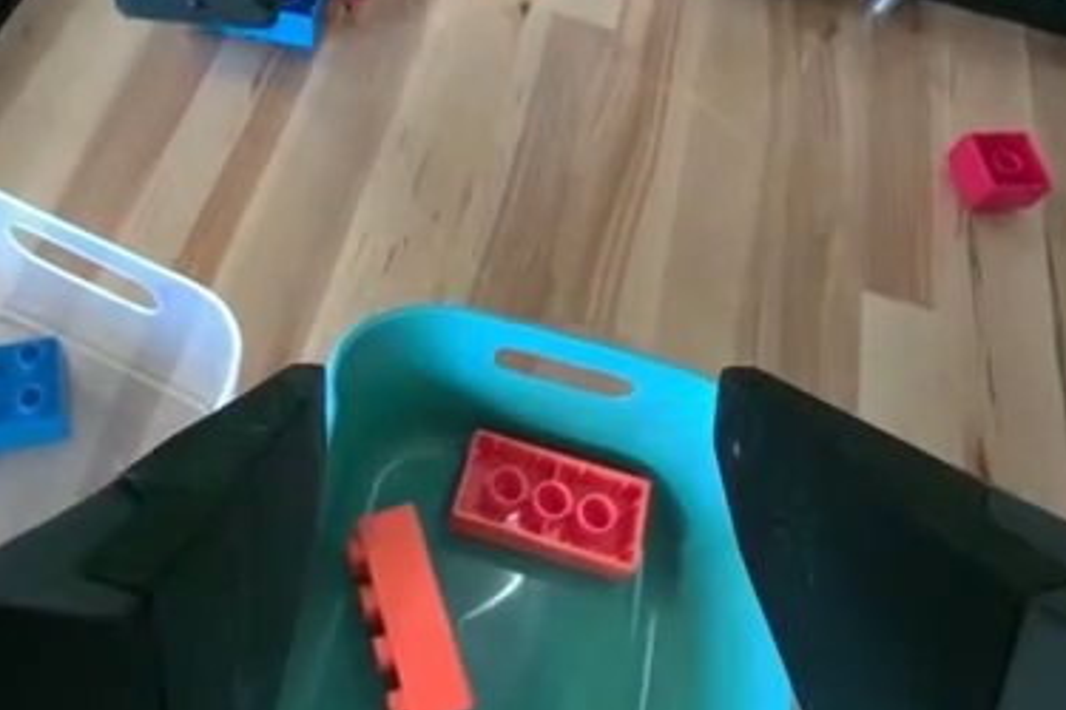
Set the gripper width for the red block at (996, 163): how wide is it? ~3.9 centimeters.
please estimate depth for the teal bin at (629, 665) ~31.0 centimeters.
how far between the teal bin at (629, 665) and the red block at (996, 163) ~28.1 centimeters.
